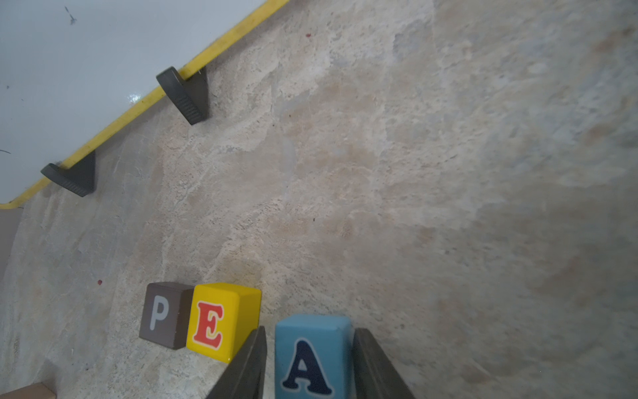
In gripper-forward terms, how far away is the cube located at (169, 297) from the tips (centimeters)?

3.2cm.

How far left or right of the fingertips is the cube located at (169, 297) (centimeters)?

Left 8.2cm.

